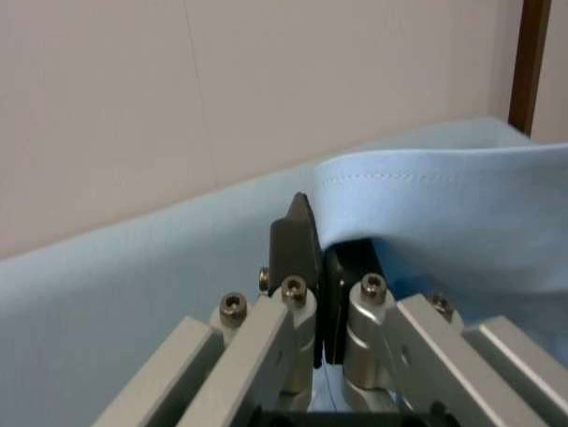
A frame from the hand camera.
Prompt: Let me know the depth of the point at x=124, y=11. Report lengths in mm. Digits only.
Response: 499

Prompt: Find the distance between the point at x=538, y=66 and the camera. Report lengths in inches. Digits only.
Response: 27.5

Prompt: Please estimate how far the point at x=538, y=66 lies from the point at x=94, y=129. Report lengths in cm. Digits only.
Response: 95.0

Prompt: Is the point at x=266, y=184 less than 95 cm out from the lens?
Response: yep

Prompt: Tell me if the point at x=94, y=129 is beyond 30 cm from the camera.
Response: yep

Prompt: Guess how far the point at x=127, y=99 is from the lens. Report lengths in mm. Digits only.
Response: 536

